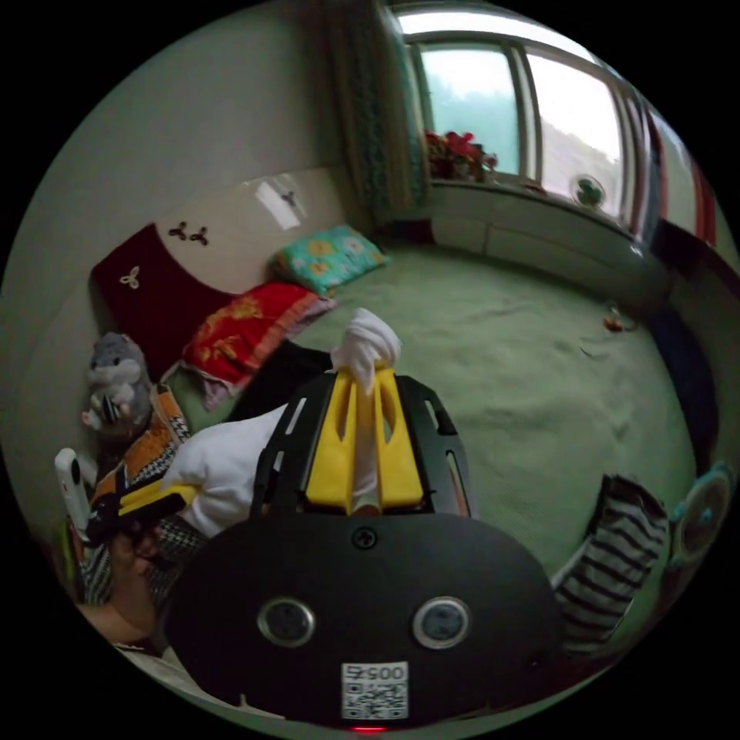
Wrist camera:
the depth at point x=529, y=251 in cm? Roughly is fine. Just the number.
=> 109
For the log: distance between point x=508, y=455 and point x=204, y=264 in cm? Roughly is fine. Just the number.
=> 147
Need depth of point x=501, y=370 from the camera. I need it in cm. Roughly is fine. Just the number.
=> 62
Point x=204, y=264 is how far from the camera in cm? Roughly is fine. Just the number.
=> 83
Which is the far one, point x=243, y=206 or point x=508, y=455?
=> point x=243, y=206
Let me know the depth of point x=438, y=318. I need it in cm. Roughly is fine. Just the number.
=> 83
